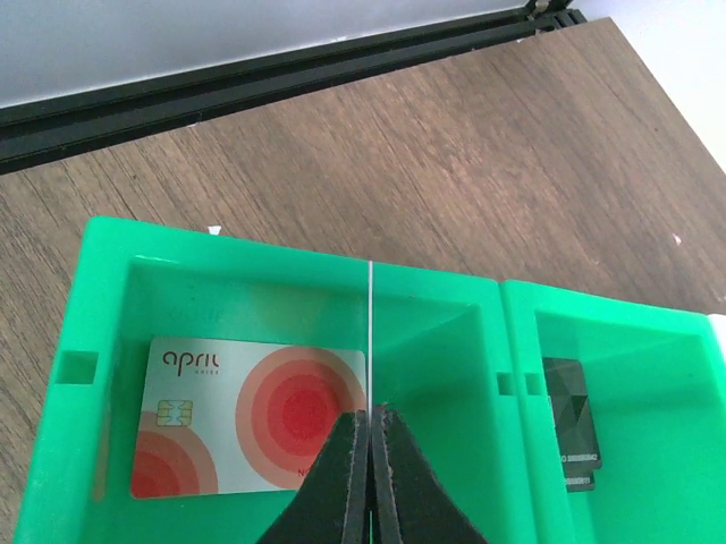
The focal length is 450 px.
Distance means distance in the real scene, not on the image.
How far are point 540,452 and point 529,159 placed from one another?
241 mm

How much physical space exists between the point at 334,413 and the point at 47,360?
0.105 m

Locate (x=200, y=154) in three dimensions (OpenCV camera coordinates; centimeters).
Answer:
(-7.7, -5.6, 20.4)

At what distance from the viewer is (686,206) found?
0.396 metres

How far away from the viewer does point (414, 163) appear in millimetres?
264

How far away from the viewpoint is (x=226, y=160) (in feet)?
0.686

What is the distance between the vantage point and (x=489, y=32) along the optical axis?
1.349ft

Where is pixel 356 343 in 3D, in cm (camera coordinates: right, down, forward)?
(-0.5, 2.8, 18.5)

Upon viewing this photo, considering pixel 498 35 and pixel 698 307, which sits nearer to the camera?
pixel 698 307

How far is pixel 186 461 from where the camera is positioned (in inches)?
5.98

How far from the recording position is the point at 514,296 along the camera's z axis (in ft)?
0.486

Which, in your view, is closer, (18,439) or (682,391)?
(18,439)

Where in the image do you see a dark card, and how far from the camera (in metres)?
(571, 425), 0.218 metres

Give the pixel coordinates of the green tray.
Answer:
[442, 339]

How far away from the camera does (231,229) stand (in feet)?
0.651

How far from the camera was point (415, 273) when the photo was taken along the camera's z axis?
136 mm

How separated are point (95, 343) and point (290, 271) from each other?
4.8 cm

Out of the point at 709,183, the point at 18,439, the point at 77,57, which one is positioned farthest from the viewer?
the point at 709,183

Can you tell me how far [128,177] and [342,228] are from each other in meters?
0.097
